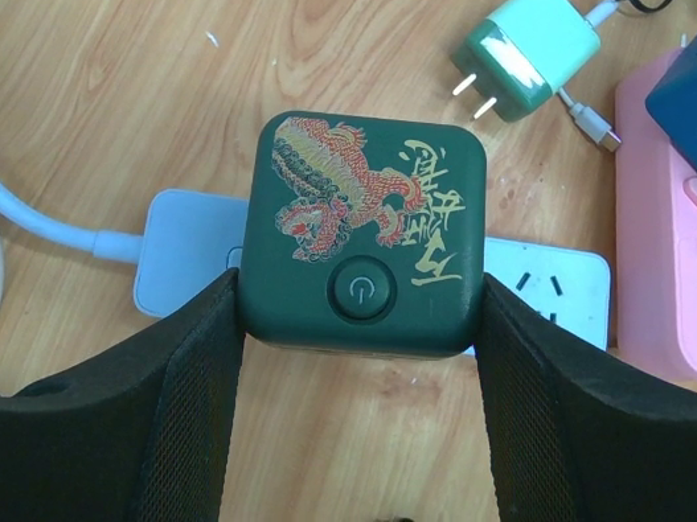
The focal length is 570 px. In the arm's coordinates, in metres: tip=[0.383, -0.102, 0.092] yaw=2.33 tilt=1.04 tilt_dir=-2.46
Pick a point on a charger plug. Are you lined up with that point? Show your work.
Charger plug: at (533, 42)
Spot straight below the gripper: (364, 281)
Offset right in the picture ≈ 0.072 m
Offset up in the picture ≈ 0.097 m
Picture right, in the arm's axes = (cos(yaw), sin(yaw)) = (cos(2.33), sin(2.33)) = (-0.688, 0.725)
Picture up, in the arm's axes = (-sin(yaw), cos(yaw)) = (-0.725, -0.688)
Move = offset right × picture right + offset up × picture up = 0.072 × (-0.688, 0.725) + 0.097 × (-0.725, -0.688) = (-0.120, -0.015) m
Target = tip + move = (0.383, -0.102) + (-0.120, -0.015) = (0.263, -0.117) m
Length of the move = √((-0.120)² + (-0.015)²) = 0.121 m
Lined up (within 0.02 m)? 0.121 ≥ 0.02, so no
